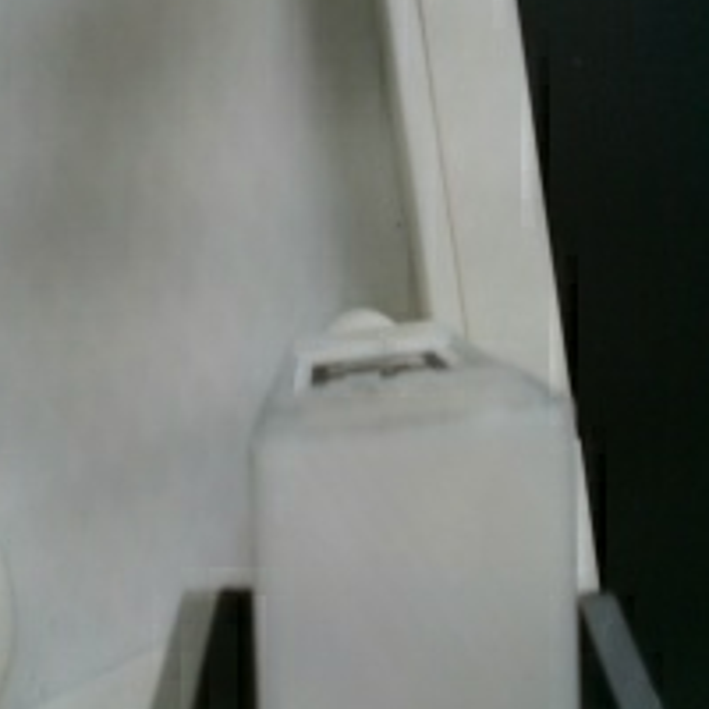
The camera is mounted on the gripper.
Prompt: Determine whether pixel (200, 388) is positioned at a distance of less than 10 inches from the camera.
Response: yes

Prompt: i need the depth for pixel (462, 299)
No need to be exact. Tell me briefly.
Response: Looks like 5 inches.

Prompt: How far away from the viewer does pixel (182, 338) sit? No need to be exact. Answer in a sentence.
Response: The depth is 6 inches.

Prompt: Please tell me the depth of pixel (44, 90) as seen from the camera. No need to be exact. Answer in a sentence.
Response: I'd say 6 inches.

